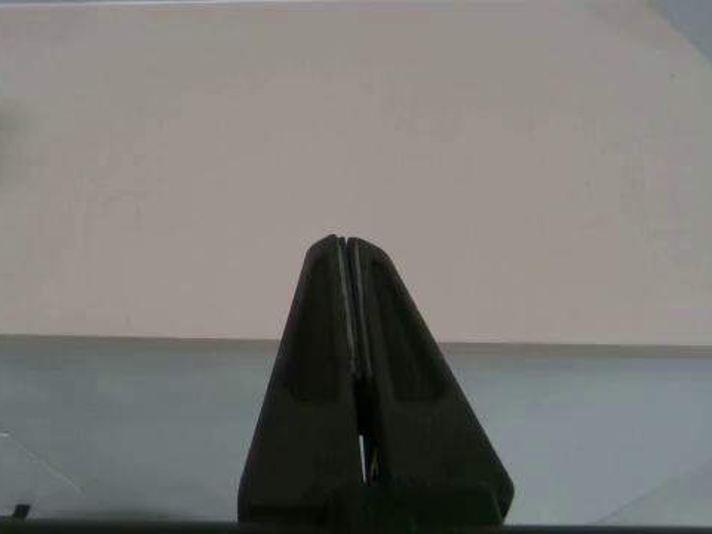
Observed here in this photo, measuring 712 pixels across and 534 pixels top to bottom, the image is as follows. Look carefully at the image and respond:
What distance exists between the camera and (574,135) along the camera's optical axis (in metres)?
0.530

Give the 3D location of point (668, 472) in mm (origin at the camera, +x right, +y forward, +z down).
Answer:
(343, 573, 228)

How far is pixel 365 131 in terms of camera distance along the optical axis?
0.527m

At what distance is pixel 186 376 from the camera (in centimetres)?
40.4

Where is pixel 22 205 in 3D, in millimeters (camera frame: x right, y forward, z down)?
(-315, 427, -58)

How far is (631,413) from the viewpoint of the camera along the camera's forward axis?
452 mm

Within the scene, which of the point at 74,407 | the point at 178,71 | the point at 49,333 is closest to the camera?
the point at 49,333

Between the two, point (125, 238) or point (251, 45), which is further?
point (251, 45)

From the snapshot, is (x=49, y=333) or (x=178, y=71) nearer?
(x=49, y=333)

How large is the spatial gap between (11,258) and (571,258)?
47.4 centimetres

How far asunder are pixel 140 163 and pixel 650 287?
0.473m

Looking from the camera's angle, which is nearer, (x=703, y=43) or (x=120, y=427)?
(x=120, y=427)

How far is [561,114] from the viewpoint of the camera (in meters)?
0.558

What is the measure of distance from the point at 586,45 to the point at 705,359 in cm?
46.4

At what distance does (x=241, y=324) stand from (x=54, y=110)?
38.2cm

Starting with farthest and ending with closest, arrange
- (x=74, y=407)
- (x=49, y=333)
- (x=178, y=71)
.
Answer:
1. (x=178, y=71)
2. (x=74, y=407)
3. (x=49, y=333)

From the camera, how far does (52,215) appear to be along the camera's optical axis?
0.422 m

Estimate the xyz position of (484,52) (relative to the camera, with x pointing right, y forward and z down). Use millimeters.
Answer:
(166, 658, -284)

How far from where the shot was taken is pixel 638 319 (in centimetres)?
38.6

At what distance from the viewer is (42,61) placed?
59.6 cm

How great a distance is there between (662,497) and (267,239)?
59.5cm

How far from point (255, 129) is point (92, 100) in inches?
8.23

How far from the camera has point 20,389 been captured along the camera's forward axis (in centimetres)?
41.3
